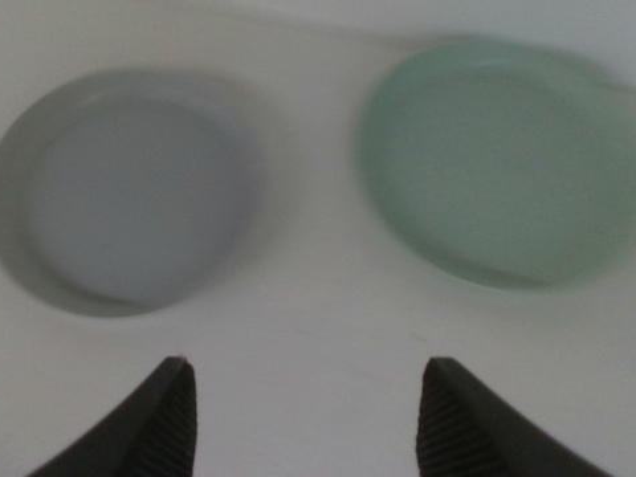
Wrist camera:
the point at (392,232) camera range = 38.8 cm
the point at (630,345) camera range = 36.1 cm
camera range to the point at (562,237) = 38.7 cm
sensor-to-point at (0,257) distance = 38.1 cm
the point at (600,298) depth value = 37.2 cm
